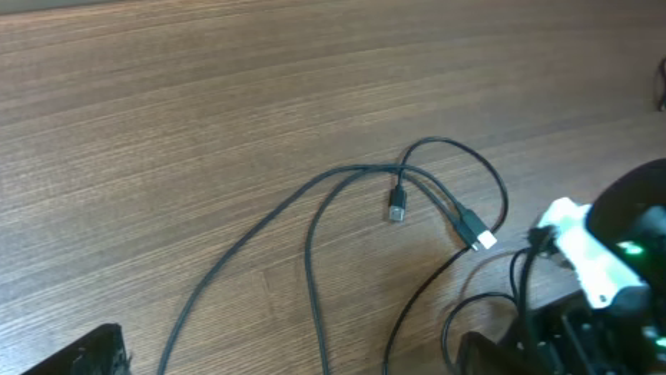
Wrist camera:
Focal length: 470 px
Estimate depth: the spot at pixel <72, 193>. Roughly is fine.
14 in
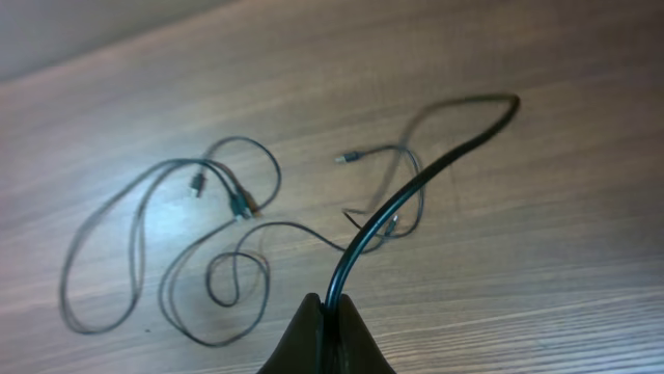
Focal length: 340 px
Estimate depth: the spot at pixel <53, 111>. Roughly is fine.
21 in
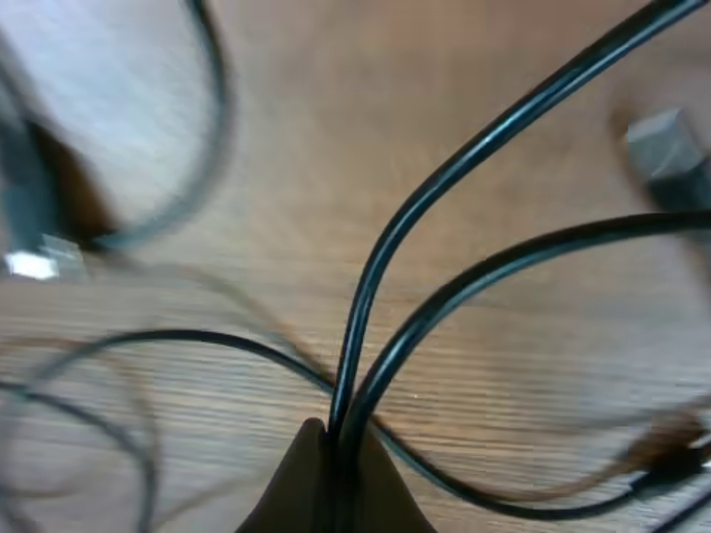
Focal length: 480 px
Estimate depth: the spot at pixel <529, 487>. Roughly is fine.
6 in
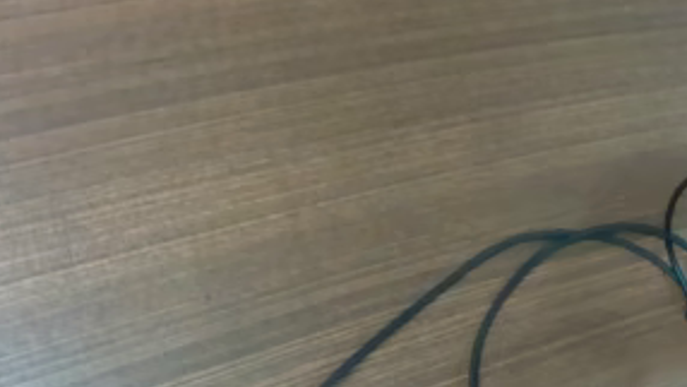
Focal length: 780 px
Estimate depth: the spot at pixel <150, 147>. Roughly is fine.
17 in
